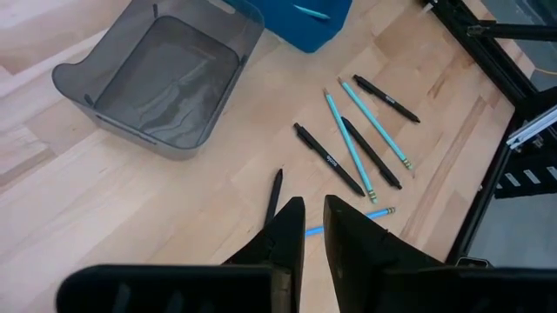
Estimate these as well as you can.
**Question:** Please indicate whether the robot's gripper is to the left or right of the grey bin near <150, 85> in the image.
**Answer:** Right.

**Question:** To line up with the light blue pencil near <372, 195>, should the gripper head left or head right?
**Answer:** Right.

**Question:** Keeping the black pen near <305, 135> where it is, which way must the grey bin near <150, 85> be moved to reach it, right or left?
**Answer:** Right.

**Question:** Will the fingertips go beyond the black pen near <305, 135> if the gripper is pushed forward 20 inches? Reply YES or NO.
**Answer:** YES.

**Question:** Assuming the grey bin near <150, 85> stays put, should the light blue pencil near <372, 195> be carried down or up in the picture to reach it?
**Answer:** Up.

